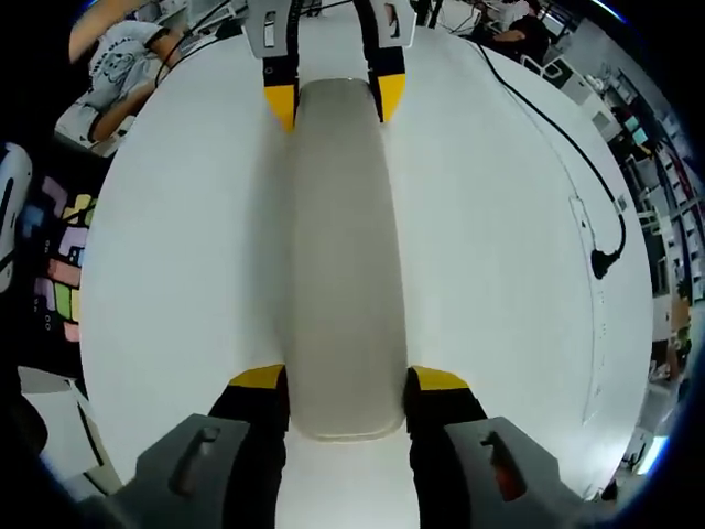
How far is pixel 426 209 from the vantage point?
155 millimetres

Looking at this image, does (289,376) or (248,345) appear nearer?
(289,376)

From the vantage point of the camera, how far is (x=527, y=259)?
0.154 m

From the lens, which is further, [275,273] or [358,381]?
[275,273]

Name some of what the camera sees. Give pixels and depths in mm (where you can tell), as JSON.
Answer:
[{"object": "black cable", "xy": [605, 262]}, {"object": "case", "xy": [340, 243], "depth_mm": 102}]

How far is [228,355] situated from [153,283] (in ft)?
0.267

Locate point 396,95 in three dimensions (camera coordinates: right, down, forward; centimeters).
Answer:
(3.3, -12.1, 13.3)

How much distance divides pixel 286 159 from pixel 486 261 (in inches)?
6.52

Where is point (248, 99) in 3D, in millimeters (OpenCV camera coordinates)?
(-101, -163, 173)

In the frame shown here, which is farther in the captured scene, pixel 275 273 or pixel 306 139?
pixel 275 273

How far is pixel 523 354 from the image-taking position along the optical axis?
0.441 feet

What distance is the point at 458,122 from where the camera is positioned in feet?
0.607

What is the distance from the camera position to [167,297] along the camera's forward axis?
125 millimetres

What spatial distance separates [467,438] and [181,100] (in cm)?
37.1

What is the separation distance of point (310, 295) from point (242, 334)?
0.063 m

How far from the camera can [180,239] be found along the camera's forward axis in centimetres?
13.5

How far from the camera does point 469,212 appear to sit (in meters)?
0.158

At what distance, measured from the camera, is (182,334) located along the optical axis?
0.120 meters
